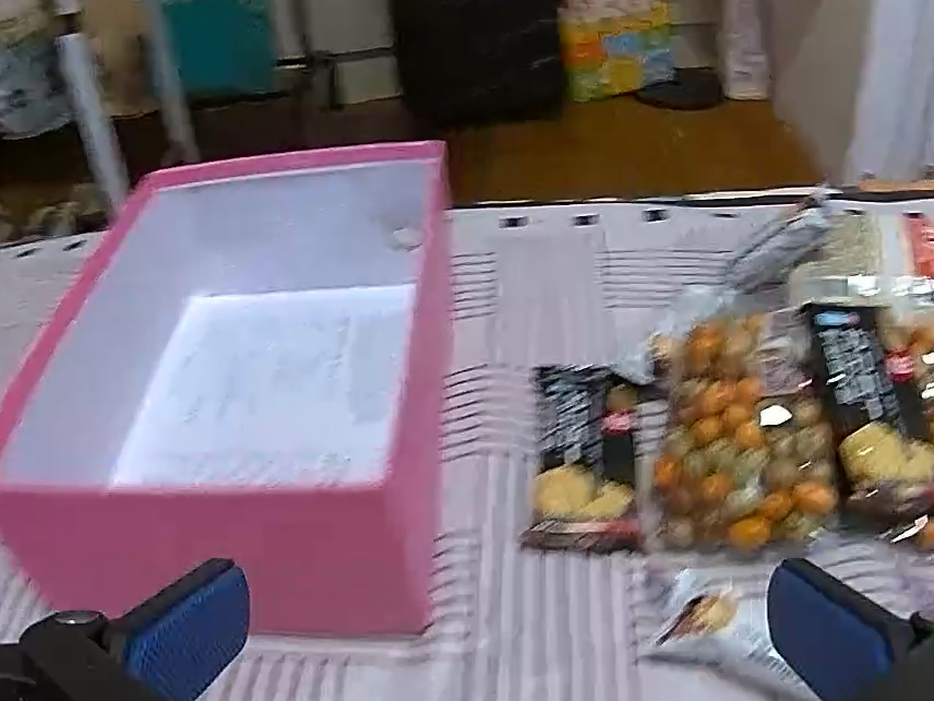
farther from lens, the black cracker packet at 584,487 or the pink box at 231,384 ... the pink box
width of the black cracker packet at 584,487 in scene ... 5 centimetres
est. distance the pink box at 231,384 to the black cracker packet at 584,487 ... 24 centimetres
